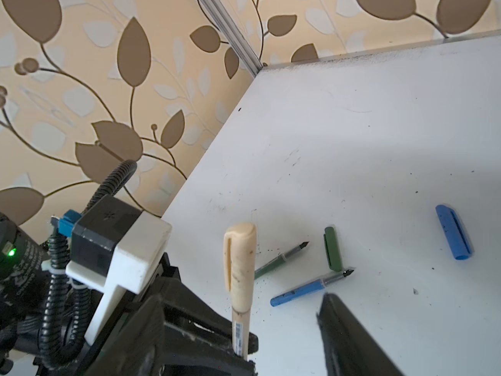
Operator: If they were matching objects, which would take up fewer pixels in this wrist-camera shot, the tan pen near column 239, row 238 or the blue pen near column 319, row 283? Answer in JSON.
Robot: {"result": "the blue pen"}
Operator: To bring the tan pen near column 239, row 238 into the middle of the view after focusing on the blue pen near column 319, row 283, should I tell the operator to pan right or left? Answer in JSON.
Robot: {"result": "left"}
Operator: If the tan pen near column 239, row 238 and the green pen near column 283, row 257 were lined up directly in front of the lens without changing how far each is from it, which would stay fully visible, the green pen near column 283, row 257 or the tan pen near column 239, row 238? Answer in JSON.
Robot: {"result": "the tan pen"}
